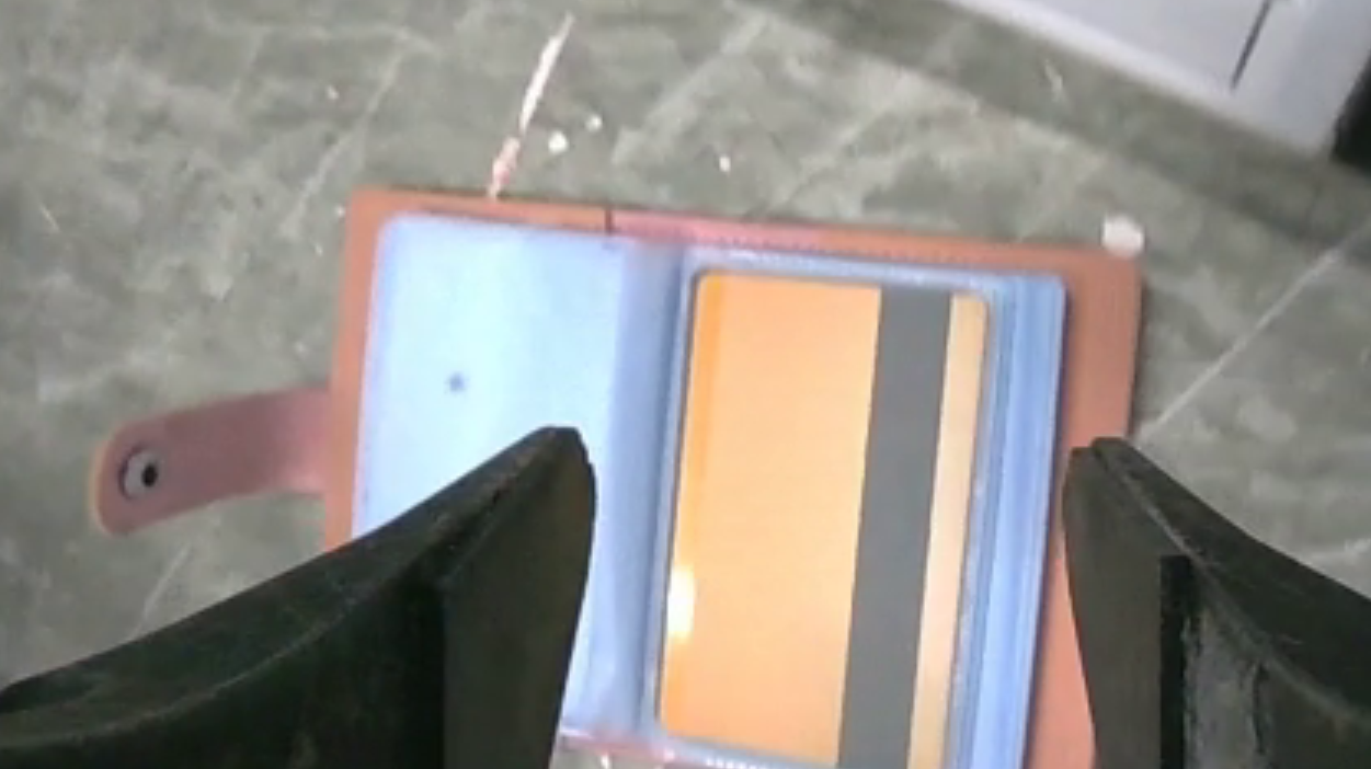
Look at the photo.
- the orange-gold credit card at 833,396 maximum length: 9 cm
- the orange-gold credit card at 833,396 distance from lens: 23 cm
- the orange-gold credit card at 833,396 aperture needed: 5 cm
